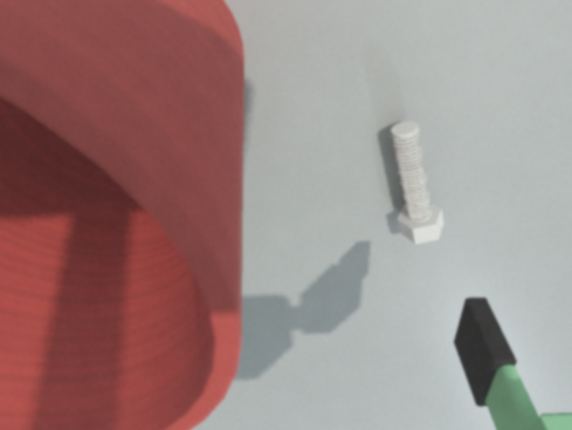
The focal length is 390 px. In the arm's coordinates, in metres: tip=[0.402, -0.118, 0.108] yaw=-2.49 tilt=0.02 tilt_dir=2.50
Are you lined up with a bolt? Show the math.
Bolt: at (414, 186)
Spot straight below the gripper: (313, 206)
Offset right in the image ≈ 0.038 m
Offset up in the image ≈ 0.018 m
Image right, in the arm's axes = (cos(yaw), sin(yaw)) = (cos(-2.49), sin(-2.49)) = (-0.795, -0.606)
Image up, in the arm's axes = (-sin(yaw), cos(yaw)) = (0.606, -0.795)
Move = offset right × image right + offset up × image up = 0.038 × (-0.795, -0.606) + 0.018 × (0.606, -0.795) = (-0.019, -0.037) m
New position = tip + move = (0.402, -0.118) + (-0.019, -0.037) = (0.383, -0.155) m
Distance to move = √((-0.019)² + (-0.037)²) = 0.042 m
Lined up (within 0.02 m)? 0.042 ≥ 0.02, so no
